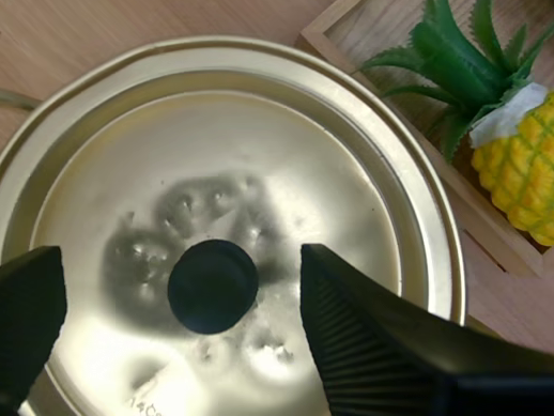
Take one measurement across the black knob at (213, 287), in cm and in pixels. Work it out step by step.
Actual size ≈ 2.5 cm
Endpoints: (181, 255), (242, 316)
Size in pixels = √((242 - 181)² + (316 - 255)²) = 86 px
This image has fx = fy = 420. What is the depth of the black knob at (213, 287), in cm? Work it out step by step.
Distance from the camera = focal length · actual size / size in pixels = 420 · 2.5 / 86 = 12.2 cm
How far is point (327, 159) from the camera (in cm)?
15.0
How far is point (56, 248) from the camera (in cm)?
11.3
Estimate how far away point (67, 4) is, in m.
0.234
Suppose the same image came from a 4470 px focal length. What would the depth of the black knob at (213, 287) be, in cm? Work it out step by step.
Distance from the camera = focal length · actual size / size in pixels = 4470 · 2.5 / 86 = 129.9 cm
